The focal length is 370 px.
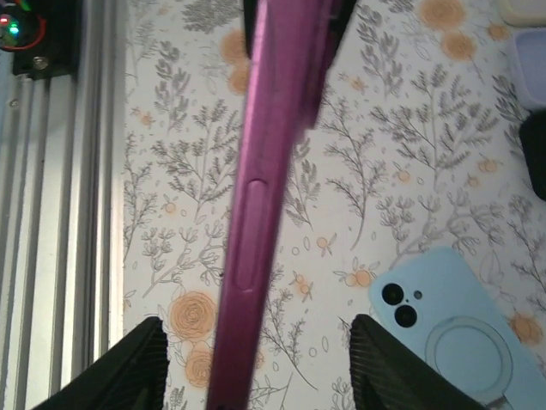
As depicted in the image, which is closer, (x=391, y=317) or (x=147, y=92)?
(x=391, y=317)

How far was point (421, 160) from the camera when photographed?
319 millimetres

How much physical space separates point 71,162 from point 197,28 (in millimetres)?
188

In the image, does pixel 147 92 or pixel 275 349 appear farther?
pixel 147 92

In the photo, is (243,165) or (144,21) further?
(144,21)

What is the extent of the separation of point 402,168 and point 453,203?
0.162 feet

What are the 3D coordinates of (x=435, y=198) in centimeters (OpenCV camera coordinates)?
(13.3, -0.5, 30.8)

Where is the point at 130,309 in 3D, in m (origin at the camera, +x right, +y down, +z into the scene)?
(-0.120, 0.088, 0.303)

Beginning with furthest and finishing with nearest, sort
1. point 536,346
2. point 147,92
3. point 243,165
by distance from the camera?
point 147,92, point 536,346, point 243,165

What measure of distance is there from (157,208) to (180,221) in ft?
0.085

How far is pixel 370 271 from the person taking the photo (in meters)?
0.295

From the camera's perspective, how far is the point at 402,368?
2.59 inches

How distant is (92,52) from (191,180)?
0.630ft

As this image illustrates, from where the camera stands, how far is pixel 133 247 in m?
0.318

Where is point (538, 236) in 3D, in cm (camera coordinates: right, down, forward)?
(20.4, 2.5, 29.3)

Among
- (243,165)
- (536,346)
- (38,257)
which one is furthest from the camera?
(38,257)

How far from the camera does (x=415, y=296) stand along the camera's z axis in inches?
10.94

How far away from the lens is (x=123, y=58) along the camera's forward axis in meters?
0.380

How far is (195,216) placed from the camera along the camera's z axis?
32.1 cm

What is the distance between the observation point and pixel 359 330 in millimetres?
83

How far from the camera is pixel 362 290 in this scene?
292 millimetres

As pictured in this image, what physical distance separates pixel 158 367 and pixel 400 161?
11.23 inches

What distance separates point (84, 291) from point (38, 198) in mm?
106
